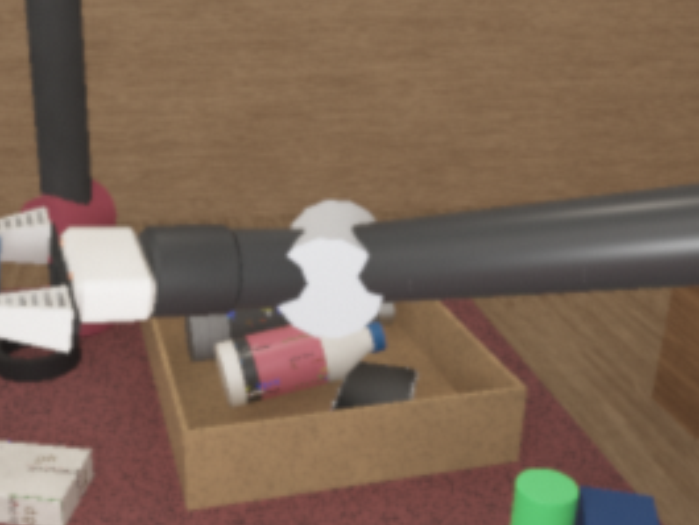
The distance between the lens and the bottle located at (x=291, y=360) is eight hundred forty-nine millimetres.
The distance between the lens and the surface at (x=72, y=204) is nine hundred fifty-two millimetres.
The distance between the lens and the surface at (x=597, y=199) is four hundred sixty-nine millimetres.
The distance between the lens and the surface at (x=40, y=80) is nine hundred millimetres.
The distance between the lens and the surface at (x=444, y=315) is nine hundred twenty-seven millimetres.
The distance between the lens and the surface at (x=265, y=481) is seven hundred thirty-nine millimetres.
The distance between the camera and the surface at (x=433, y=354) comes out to nine hundred sixty-four millimetres.
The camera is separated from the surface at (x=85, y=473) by seven hundred thirty-nine millimetres.
